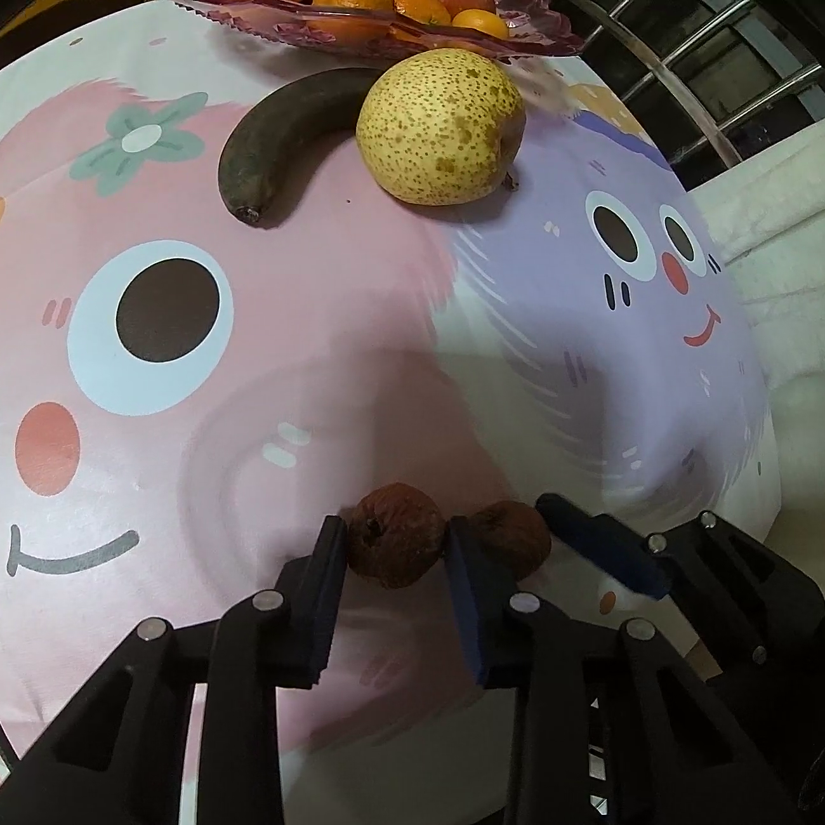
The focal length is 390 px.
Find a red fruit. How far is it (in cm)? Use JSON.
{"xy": [396, 525], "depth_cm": 11.0}
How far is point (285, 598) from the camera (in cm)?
7.9
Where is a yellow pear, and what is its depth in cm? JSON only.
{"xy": [442, 121], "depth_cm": 9.8}
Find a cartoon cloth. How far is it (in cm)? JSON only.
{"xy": [136, 399], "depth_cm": 11.4}
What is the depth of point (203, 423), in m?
0.120
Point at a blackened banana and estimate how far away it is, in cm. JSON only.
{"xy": [312, 107], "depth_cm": 11.6}
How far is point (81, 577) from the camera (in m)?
0.100
